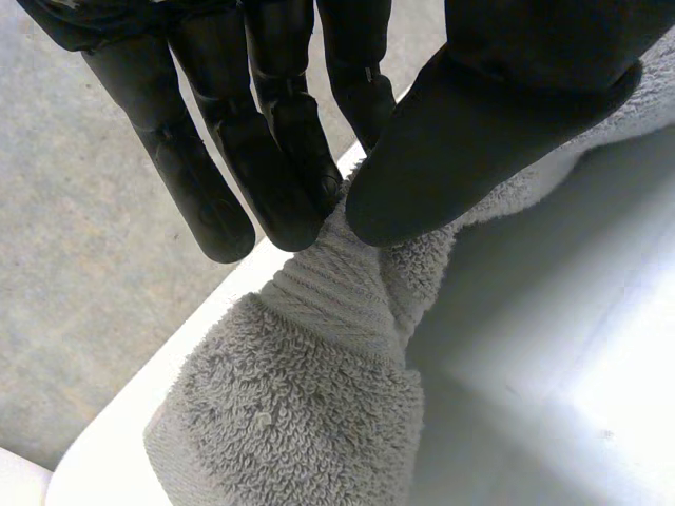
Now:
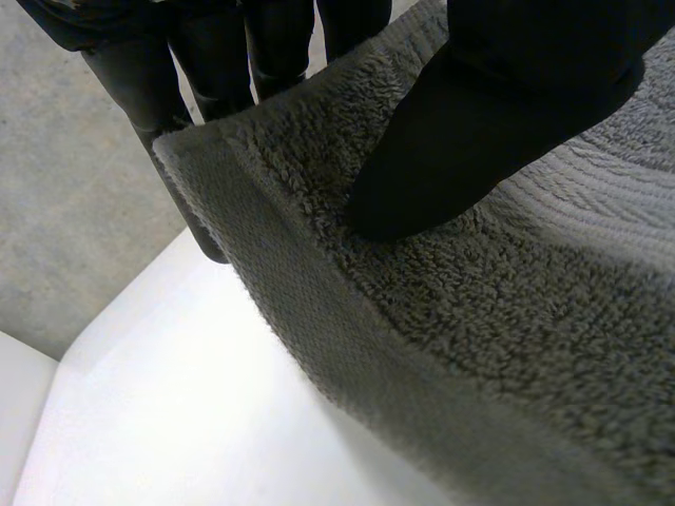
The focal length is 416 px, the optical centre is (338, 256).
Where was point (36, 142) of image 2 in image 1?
[42, 278]
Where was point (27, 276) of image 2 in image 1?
[28, 393]
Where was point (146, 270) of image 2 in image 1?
[135, 378]
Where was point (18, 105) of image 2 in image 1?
[29, 250]
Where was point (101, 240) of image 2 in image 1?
[95, 355]
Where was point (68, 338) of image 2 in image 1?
[61, 448]
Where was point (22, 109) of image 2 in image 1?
[32, 252]
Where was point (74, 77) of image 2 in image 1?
[76, 222]
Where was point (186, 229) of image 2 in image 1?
[170, 338]
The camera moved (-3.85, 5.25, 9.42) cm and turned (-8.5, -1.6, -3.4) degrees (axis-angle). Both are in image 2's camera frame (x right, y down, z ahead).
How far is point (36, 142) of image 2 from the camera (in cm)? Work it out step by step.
In image 1: (42, 278)
Lens distortion: small
Without the rotation = (42, 278) rotated by (8.5, 1.6, 3.4) degrees = (58, 199)
Disparity in y = 199 − 142 = 57 px
Pixels from centre = 199 − 256 = -57 px
Depth = (focal length × move down − pixels from centre × move ahead) ÷ disparity = (416 × 5.25 − (-57) × 9.42) ÷ 57 = (2184 − (-536.94)) ÷ 57 = 2720.94 ÷ 57 = 47.7 cm
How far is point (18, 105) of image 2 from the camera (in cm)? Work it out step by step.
In image 1: (29, 250)
Lens distortion: small
Without the rotation = (29, 250) rotated by (8.5, 1.6, 3.4) degrees = (45, 170)
Disparity in y = 170 − 105 = 65 px
Pixels from centre = 170 − 256 = -86 px
Depth = (focal length × move down − pixels from centre × move ahead) ÷ disparity = (416 × 5.25 − (-86) × 9.42) ÷ 65 = (2184 − (-810.12)) ÷ 65 = 2994.12 ÷ 65 = 46.1 cm
